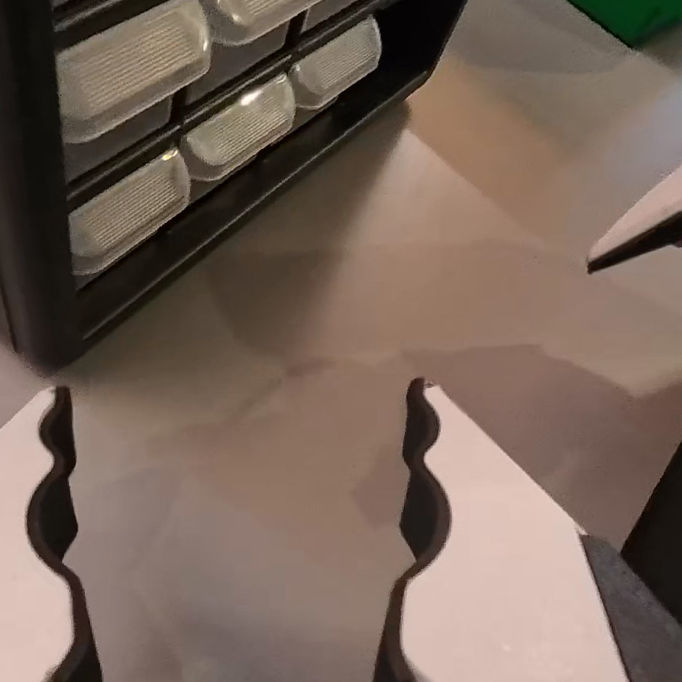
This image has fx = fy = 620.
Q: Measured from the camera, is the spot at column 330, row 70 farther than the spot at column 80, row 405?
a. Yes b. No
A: a. Yes
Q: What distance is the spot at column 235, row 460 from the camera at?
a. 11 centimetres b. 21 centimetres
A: b. 21 centimetres
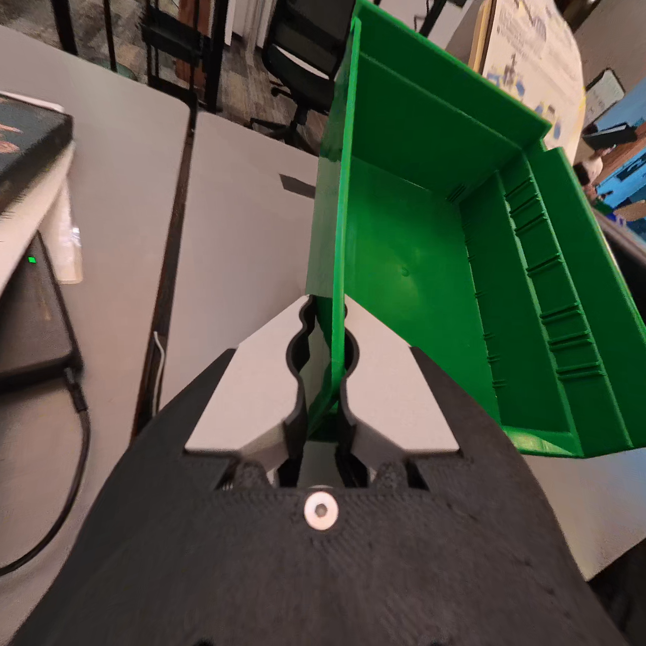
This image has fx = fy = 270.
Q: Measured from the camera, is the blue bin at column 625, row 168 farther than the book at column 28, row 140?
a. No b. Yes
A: b. Yes
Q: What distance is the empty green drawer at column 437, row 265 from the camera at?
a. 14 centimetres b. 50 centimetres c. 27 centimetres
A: c. 27 centimetres
